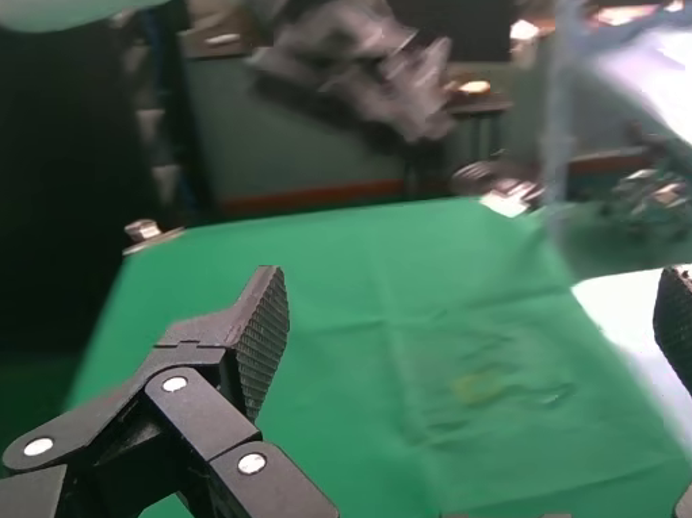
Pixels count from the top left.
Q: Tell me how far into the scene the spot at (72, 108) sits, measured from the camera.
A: ~1.71 m
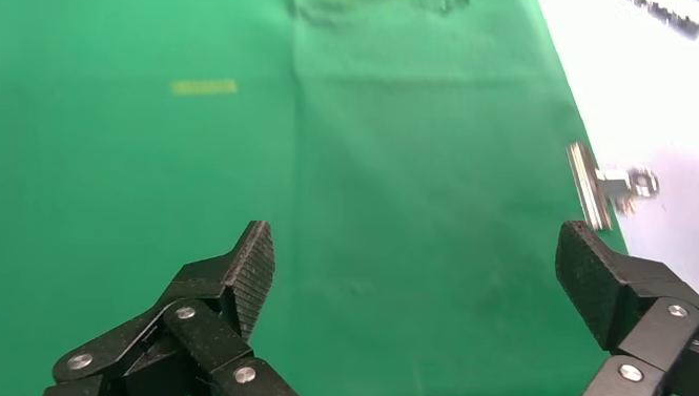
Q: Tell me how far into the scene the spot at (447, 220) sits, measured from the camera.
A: ~0.34 m
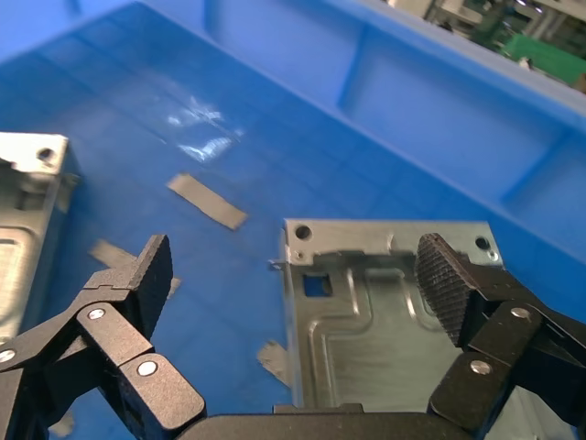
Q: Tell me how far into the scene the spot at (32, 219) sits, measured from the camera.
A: ~0.22 m
